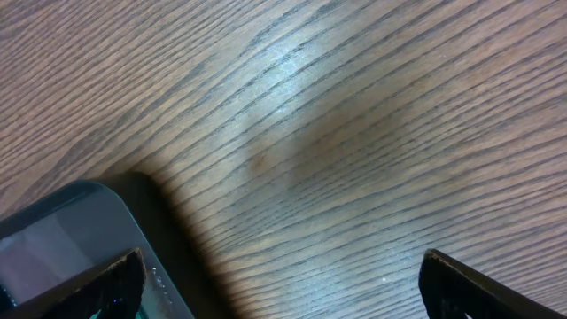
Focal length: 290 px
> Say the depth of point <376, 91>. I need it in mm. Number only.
170
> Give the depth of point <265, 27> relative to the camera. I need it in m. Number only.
0.168
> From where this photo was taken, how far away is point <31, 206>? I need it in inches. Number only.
6.8
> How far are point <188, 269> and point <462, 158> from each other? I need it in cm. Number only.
18.9
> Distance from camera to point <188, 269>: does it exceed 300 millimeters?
No
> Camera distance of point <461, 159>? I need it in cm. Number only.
17.3
